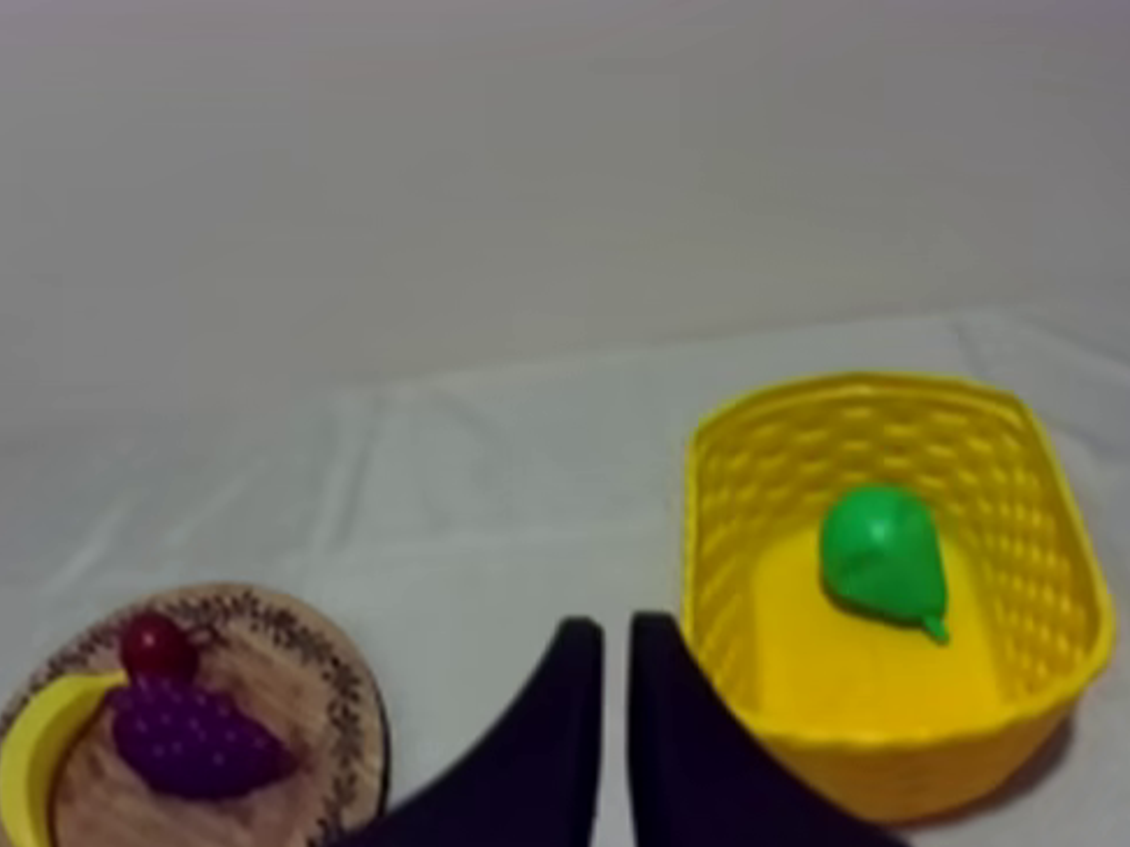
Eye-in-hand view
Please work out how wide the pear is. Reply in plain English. Side to side, the width of the pear is about 6.3cm.
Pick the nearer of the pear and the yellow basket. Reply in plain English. Between the pear and the yellow basket, the one that comes first in depth is the yellow basket.
